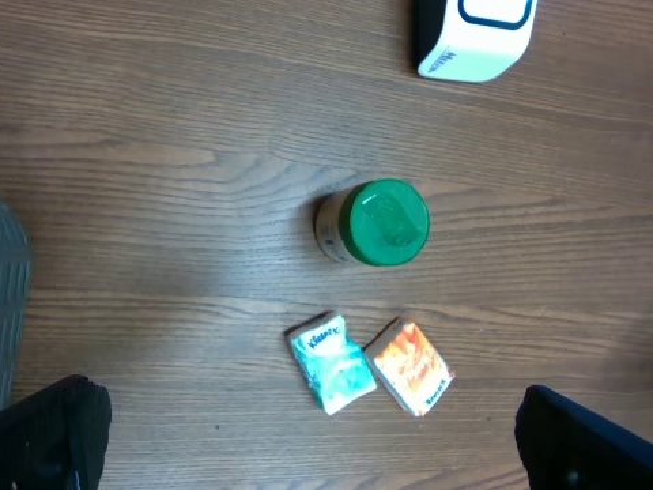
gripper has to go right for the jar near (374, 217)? Yes.
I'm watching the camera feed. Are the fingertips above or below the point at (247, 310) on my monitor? In the photo, the fingertips are below the point at (247, 310).
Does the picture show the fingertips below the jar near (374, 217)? Yes.
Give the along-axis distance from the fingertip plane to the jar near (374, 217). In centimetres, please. The forward offset of the jar near (374, 217) from the gripper's fingertips along the approach axis is 22.8 cm.
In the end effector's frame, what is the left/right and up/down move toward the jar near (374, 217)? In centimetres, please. The in-plane displacement from the gripper axis to the jar near (374, 217) amounts to 4.9 cm right and 5.1 cm down.
